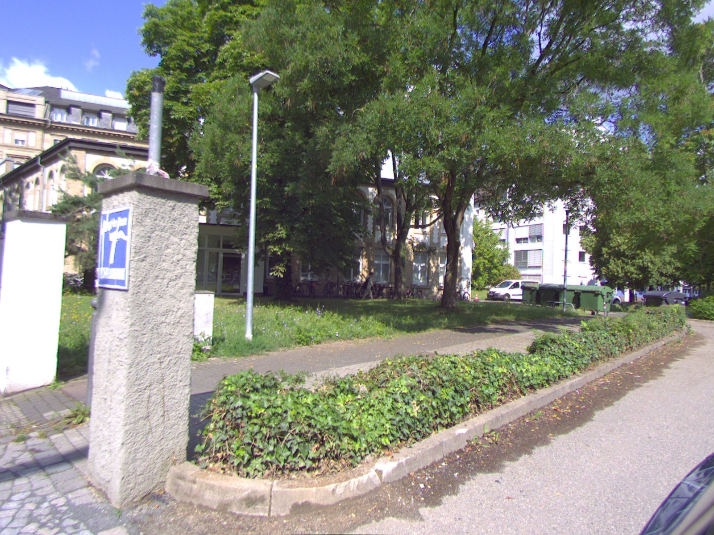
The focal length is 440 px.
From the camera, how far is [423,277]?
31.4 metres

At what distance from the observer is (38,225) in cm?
475

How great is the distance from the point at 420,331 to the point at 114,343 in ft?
21.9

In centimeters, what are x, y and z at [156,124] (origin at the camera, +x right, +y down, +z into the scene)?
(-137, -94, 295)

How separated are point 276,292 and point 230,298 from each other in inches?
86.1

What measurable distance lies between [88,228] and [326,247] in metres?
10.3

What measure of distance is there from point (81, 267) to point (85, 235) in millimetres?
1341

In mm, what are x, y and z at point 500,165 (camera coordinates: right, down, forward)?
(2777, -1918, 8735)

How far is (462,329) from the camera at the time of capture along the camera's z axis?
11.6 metres

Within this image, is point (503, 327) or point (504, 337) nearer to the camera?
point (504, 337)

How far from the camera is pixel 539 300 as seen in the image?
2614 cm

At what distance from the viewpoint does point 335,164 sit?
8.67 m

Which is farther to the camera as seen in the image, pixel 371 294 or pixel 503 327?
pixel 371 294

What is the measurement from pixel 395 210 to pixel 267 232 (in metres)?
16.9

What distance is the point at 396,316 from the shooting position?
1229cm

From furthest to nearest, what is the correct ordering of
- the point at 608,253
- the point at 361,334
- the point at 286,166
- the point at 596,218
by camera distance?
the point at 608,253 → the point at 596,218 → the point at 286,166 → the point at 361,334

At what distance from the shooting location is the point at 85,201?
17525 mm

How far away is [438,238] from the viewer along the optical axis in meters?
31.0

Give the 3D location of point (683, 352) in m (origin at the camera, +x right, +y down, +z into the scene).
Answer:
(7.43, 1.87, 10.42)

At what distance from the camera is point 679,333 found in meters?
13.7

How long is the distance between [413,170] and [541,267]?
52.4 m

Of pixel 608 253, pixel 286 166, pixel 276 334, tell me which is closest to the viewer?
pixel 276 334

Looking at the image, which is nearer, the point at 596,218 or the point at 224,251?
the point at 596,218
